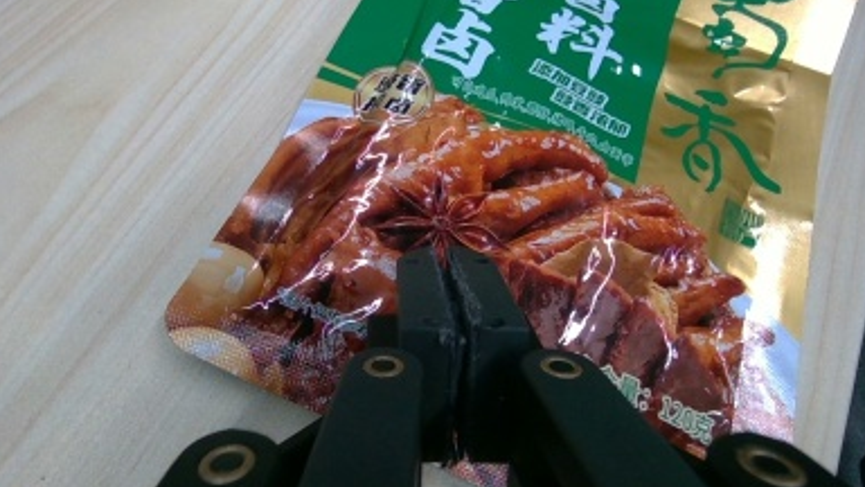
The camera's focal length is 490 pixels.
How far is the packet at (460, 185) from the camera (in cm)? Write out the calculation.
Real size ≈ 17.5 cm
Endpoints: (268, 164), (811, 225)
Size in the image = √((811 - 268)² + (225 - 164)²) = 546 px
Distance = focal length · real size / size in the image = 490 · 17.5 / 546 = 15.7 cm
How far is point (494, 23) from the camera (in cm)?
16.6
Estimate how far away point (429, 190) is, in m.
0.14
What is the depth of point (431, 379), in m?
0.08
